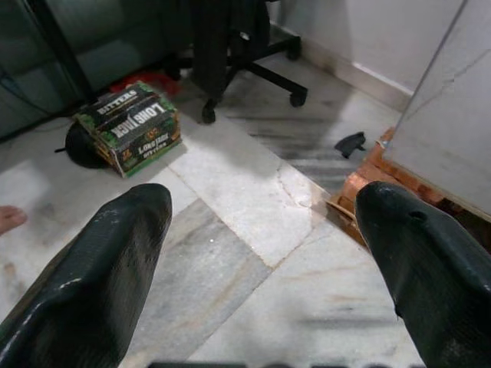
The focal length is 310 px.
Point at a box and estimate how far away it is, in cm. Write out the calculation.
Pixel: (132, 126)
Edges: (97, 149), (166, 100)
Size in pixels = sqrt((166 - 97)^2 + (149 - 100)^2) = 85 px
Real size ≈ 25.0 cm
Distance from the camera = focal length * real size / size in pixels = 310 * 25.0 / 85 = 91.2 cm
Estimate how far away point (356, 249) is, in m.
0.82
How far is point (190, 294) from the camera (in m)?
0.76
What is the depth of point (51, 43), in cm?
81.7
